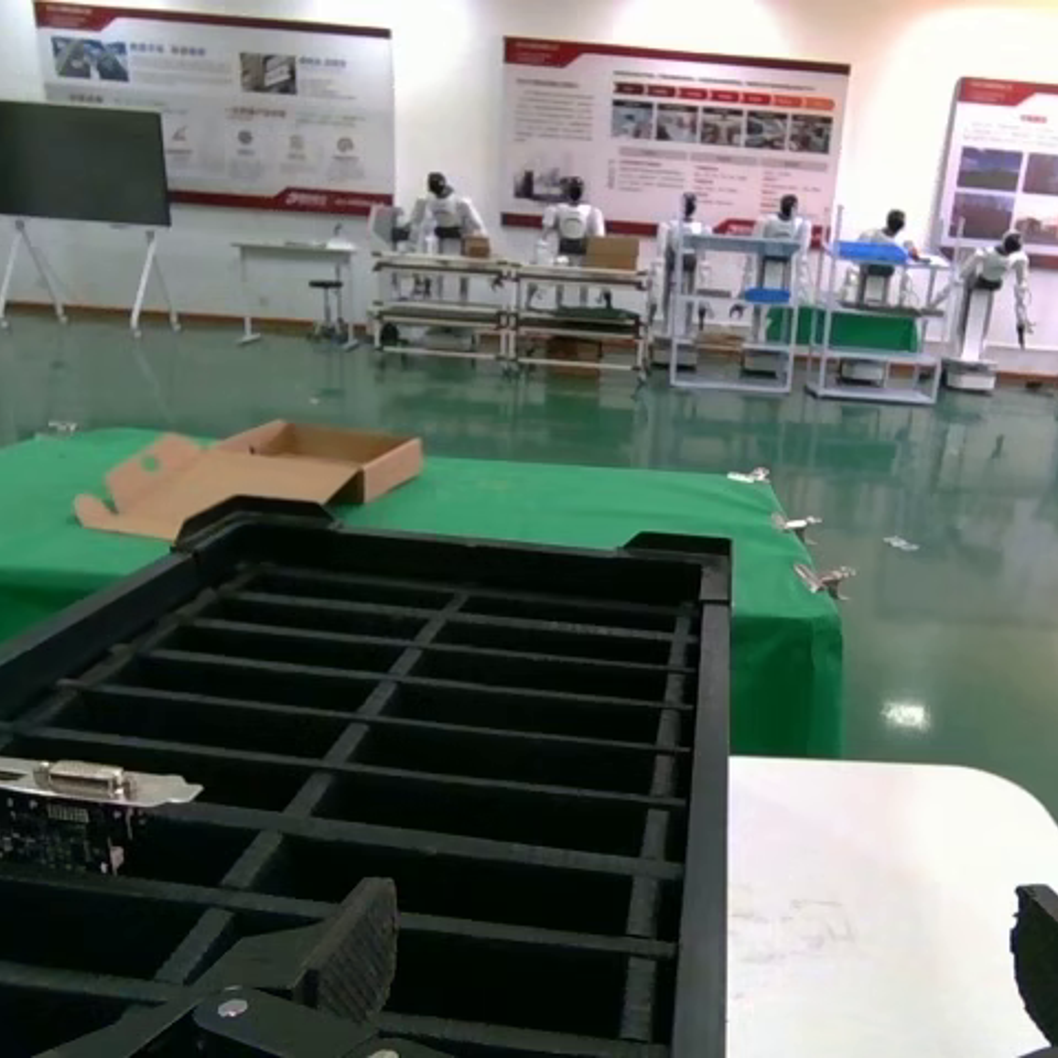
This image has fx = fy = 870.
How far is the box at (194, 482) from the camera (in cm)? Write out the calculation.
True span ≈ 45.7 cm
Endpoints: (73, 507), (412, 438)
Span in pixels = √((412 - 73)² + (507 - 438)²) = 346 px
Depth = focal length · true span / span in pixels = 870 · 45.7 / 346 = 114.9 cm
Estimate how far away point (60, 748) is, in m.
0.36
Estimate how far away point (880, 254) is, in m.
5.48
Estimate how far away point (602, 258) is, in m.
5.63
